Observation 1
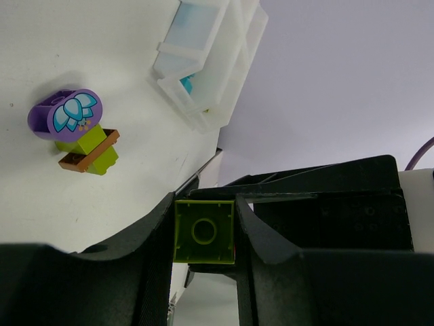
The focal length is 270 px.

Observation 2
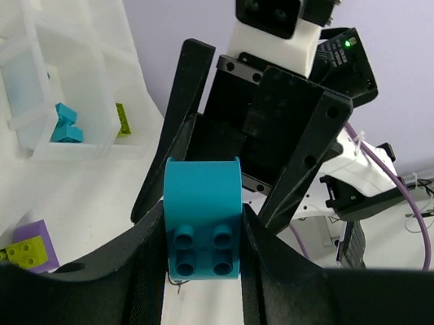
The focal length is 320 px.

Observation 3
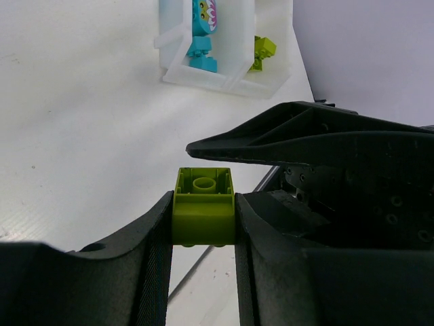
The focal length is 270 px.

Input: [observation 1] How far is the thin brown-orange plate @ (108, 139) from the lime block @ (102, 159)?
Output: A string stretched from the thin brown-orange plate @ (108, 139) to the lime block @ (102, 159) would measure 2.4 cm.
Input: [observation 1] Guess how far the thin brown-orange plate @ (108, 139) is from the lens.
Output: The camera depth at the thin brown-orange plate @ (108, 139) is 29.2 cm.
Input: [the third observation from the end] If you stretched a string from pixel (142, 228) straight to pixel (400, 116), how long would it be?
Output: distance from pixel (142, 228) to pixel (400, 116) is roughly 76.7 cm
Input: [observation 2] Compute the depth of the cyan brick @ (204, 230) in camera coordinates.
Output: Seen from the camera, the cyan brick @ (204, 230) lies at a depth of 12.4 cm.
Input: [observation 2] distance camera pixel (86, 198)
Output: Pixel (86, 198) is at a depth of 50.1 cm.
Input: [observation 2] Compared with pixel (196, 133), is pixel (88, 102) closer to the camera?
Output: No.
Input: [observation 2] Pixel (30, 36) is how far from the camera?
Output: The distance from the camera to pixel (30, 36) is 39.6 cm.
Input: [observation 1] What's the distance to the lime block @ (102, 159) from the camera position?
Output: The lime block @ (102, 159) lies at roughly 28.9 cm from the camera.
